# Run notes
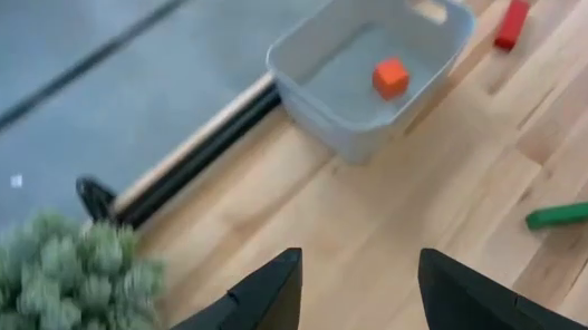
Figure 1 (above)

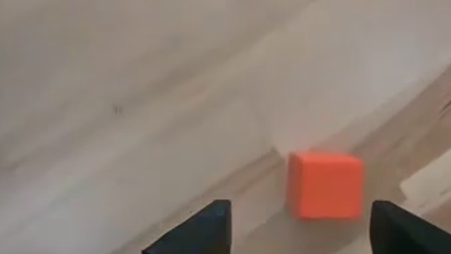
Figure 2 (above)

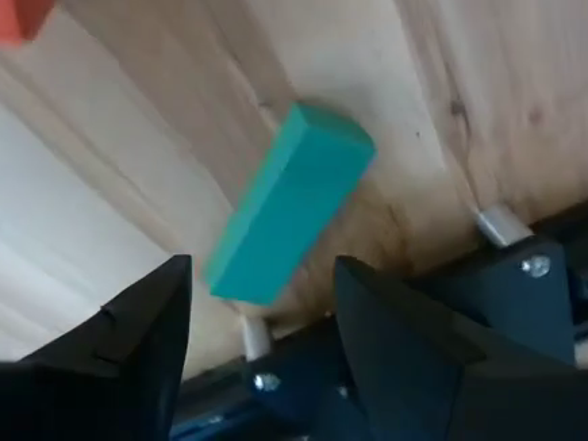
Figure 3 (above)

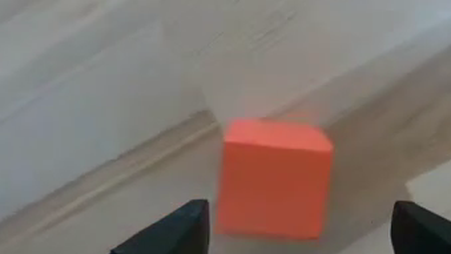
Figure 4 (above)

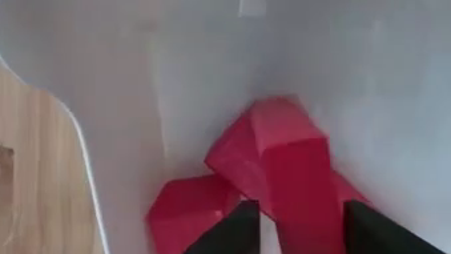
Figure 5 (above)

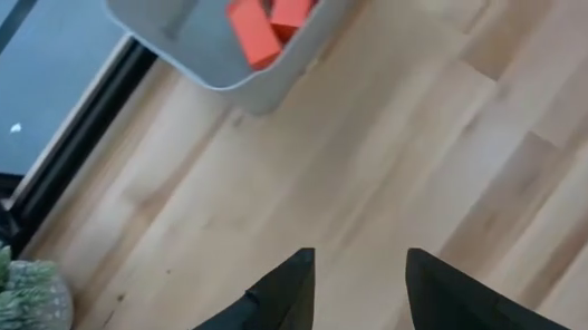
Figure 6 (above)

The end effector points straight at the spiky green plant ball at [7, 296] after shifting twenty-three centimetres to the left and nine centimetres down.
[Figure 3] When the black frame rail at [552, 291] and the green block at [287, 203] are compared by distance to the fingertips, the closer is the green block.
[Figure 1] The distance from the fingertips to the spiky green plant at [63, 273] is twenty-one centimetres.
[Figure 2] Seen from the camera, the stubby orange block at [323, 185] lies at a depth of twenty centimetres.
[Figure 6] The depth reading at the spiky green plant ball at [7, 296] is twenty-four centimetres.
